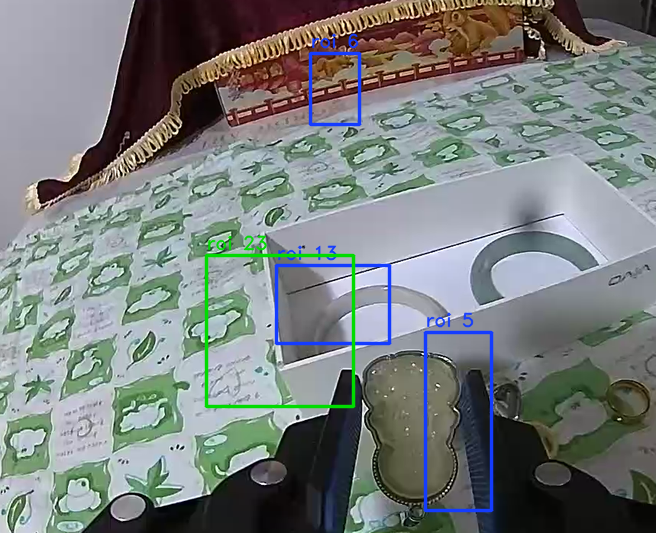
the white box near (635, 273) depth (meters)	0.18
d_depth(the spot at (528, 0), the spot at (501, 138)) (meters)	0.10
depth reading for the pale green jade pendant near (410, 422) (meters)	0.12
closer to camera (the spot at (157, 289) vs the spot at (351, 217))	spot at (351, 217)
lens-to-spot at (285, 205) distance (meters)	0.36
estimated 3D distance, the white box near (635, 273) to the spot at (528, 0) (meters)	0.45
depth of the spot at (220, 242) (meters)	0.34
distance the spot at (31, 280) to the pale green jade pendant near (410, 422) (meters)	0.39
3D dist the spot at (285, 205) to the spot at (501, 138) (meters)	0.19
